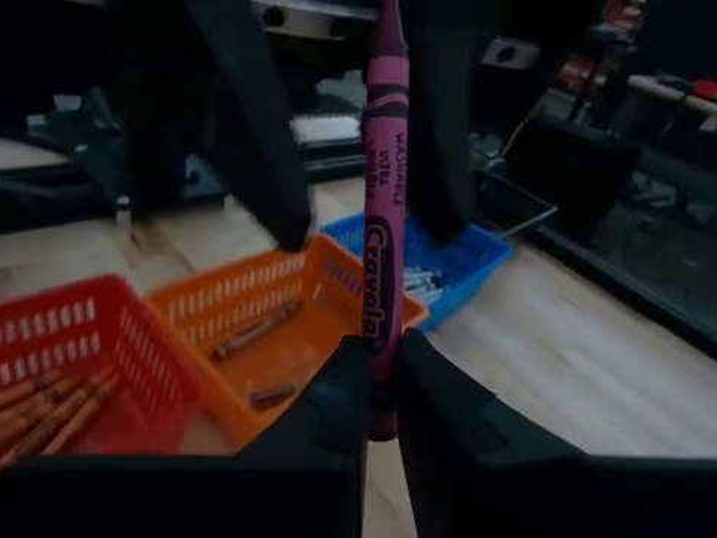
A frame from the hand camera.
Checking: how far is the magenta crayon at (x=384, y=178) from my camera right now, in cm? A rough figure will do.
10cm.
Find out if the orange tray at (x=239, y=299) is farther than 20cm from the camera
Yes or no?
Yes.
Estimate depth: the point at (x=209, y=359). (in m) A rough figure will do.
0.32m.
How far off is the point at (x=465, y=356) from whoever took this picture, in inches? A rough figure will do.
16in.
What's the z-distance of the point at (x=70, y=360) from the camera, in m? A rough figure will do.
0.28m.
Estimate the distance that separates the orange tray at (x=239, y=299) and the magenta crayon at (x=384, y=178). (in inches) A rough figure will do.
10in.
